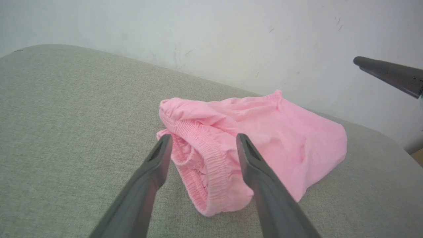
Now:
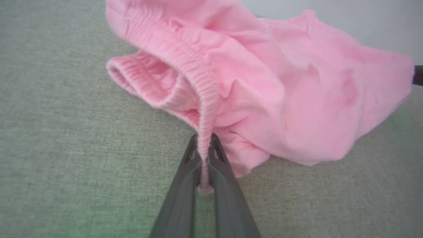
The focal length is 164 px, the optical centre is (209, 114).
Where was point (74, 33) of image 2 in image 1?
[129, 110]
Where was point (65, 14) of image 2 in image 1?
[122, 97]
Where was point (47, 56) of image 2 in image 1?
[115, 126]
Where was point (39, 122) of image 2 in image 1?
[114, 168]
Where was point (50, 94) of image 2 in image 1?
[118, 150]
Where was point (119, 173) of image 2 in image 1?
[160, 200]
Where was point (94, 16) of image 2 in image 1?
[140, 98]
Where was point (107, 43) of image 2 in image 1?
[149, 118]
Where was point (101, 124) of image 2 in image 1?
hidden
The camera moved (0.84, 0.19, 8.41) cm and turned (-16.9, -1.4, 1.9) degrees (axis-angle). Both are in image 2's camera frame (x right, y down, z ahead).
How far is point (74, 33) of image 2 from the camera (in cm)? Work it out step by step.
Same point in image 1: (129, 110)
Lens distortion: too large to triangulate
Depth ~ 13.7 cm
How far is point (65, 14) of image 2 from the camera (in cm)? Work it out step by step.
Same point in image 1: (122, 97)
Lens distortion: too large to triangulate
Depth ~ 14.9 cm
